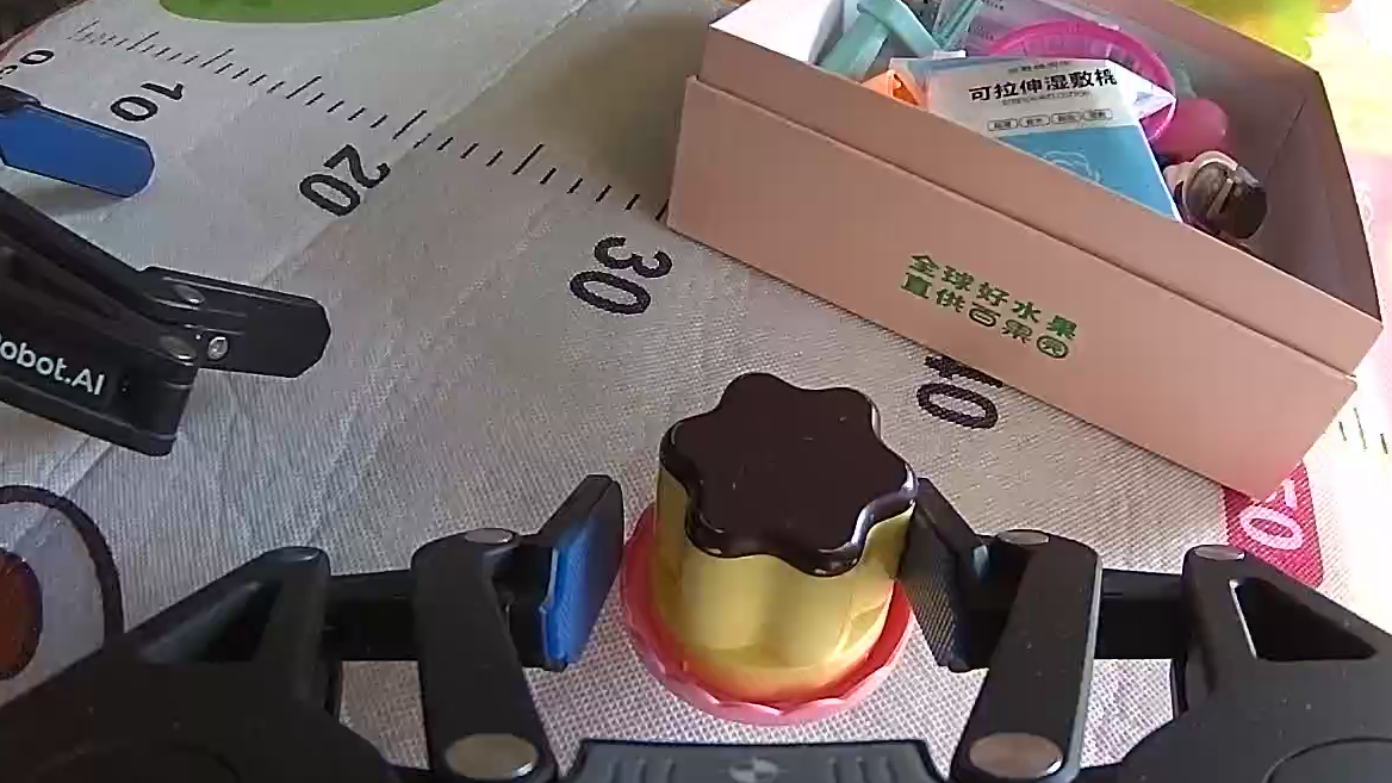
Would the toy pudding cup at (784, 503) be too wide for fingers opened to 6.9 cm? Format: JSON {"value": false}
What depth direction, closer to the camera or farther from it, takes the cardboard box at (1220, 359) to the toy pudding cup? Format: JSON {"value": "closer"}
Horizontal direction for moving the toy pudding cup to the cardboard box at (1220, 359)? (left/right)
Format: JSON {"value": "right"}
